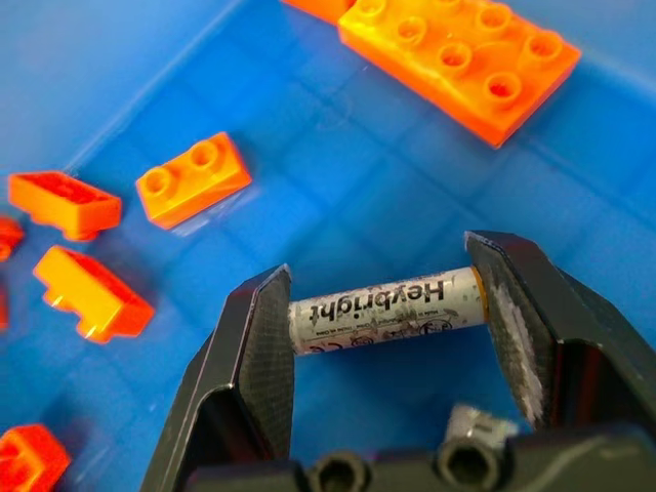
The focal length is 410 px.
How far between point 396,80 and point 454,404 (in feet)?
0.311

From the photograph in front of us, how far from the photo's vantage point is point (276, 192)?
0.127 m

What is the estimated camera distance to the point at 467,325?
94mm

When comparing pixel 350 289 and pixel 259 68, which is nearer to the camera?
pixel 350 289

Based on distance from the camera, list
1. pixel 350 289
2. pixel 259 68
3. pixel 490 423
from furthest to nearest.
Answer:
pixel 259 68
pixel 350 289
pixel 490 423

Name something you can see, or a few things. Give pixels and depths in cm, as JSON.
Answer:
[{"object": "silver battery", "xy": [379, 306], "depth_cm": 9.6}]

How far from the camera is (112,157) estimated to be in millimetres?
147

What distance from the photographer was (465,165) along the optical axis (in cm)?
11.4

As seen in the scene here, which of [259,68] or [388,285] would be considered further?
[259,68]

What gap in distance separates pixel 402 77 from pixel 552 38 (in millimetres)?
40

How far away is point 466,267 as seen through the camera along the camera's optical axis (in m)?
0.106

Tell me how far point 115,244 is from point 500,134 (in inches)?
4.85

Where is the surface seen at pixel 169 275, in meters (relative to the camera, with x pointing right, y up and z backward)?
(-0.049, -0.009, -0.128)

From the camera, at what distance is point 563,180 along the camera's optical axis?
0.106m

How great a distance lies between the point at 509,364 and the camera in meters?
0.078

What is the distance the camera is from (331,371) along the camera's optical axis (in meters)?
0.106

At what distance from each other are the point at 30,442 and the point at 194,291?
0.195 ft

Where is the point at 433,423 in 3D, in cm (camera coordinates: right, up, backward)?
(2.7, -4.3, -9.7)
